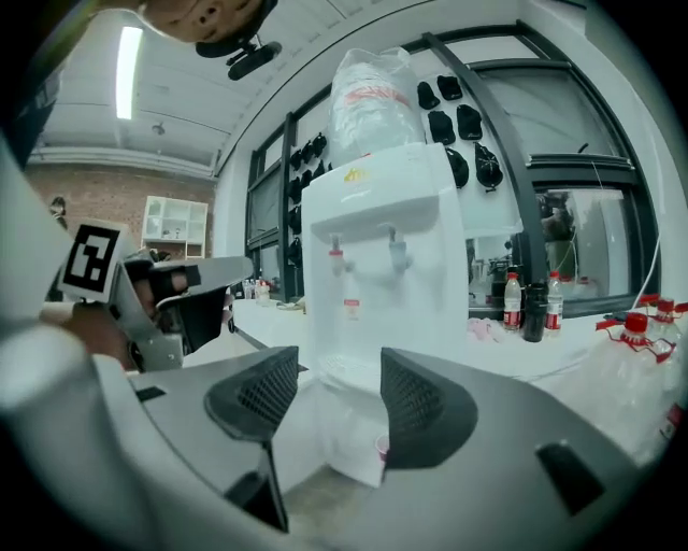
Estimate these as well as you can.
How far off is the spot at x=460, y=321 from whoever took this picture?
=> 7.6 in
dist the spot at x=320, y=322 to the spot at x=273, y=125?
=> 99.3 in
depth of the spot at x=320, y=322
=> 12.9 in
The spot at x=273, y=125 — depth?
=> 63.0 in
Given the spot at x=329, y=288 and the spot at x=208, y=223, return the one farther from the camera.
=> the spot at x=208, y=223
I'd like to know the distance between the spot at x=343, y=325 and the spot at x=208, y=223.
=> 126.9 in
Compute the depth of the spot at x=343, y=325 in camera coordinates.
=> 12.6 in
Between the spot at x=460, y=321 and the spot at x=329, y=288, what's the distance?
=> 9.5 in
